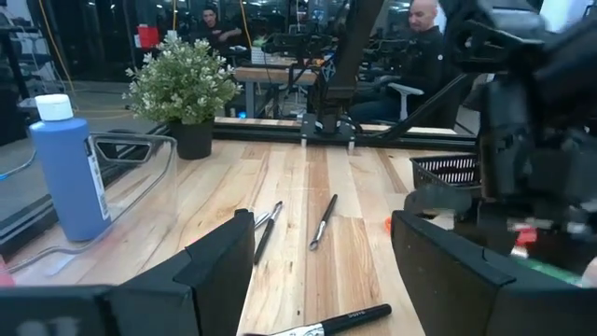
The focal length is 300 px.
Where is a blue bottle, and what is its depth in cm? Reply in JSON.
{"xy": [65, 148], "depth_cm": 30.8}
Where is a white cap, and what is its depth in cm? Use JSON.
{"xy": [54, 108], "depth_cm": 30.4}
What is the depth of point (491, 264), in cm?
6.6
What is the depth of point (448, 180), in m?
0.522
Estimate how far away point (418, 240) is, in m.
0.086
